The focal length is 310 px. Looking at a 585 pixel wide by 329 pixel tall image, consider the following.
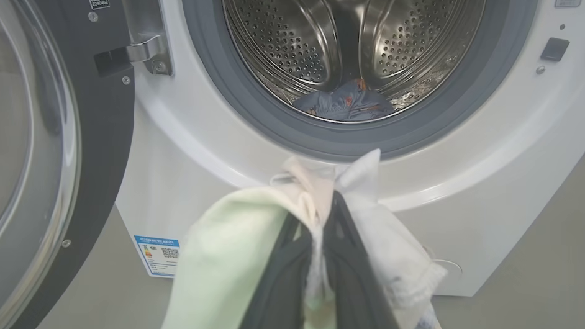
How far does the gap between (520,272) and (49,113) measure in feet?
2.525

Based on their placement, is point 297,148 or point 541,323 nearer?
point 297,148

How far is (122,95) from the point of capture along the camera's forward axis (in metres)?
0.274

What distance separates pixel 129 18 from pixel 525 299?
0.743 m

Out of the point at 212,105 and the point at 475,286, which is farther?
the point at 475,286

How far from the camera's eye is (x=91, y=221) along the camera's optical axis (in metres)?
0.287

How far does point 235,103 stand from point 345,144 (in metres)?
0.134

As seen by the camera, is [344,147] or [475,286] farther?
[475,286]

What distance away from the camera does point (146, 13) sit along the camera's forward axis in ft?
0.896

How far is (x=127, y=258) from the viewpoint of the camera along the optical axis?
0.600 metres

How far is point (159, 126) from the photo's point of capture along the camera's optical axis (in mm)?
342

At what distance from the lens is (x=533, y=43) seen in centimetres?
25.8

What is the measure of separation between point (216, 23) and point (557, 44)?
0.327 m

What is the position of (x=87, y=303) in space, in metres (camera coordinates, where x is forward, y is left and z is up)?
(0.536, 0.329, -0.224)

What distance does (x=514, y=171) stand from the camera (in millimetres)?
339

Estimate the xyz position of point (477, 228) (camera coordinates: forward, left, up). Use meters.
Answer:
(0.411, -0.261, -0.091)

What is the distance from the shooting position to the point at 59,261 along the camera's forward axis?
0.266 meters

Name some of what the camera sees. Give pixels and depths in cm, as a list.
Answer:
- washing machine door (97, 133): 26.2 cm
